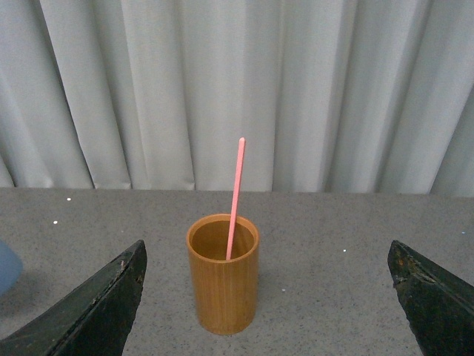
[request] How far ahead of the fingertips, along the approach axis, is the blue cup? (Unit: meters) Number only.
[reply] 0.189
[request] I need to point straight at the blue cup. How much left/right, how much up/down? (Unit: meters)
[reply] left: 0.304, then down: 0.230
